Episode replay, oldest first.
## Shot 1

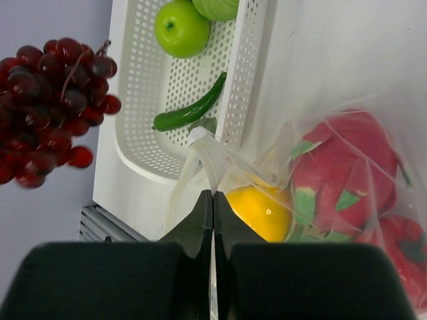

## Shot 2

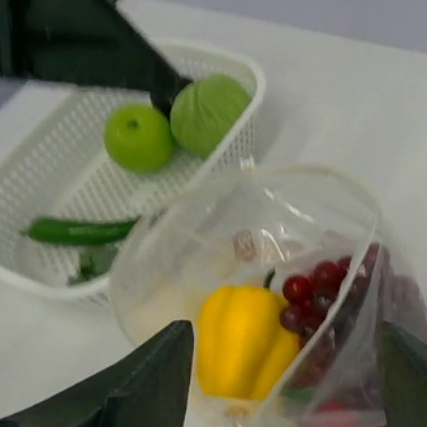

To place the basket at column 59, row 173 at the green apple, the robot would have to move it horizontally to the right in the image.
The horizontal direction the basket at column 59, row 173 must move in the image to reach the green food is right.
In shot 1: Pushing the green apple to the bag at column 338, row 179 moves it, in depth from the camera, closer
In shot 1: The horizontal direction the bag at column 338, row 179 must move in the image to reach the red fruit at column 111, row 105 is left.
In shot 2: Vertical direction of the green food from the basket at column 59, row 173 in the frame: up
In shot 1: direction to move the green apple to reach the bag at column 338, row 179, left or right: right
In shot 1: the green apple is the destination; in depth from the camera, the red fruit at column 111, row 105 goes farther
